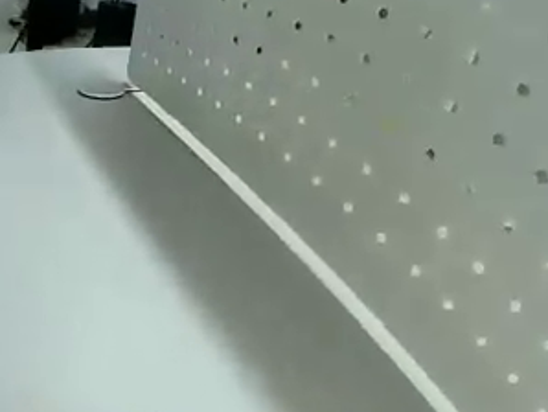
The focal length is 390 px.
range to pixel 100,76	402 millimetres.
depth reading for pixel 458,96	158 millimetres.
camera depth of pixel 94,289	171 millimetres.
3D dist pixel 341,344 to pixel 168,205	137 millimetres.
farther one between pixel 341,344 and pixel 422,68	Pixel 341,344.
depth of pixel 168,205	244 millimetres.
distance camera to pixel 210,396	148 millimetres.
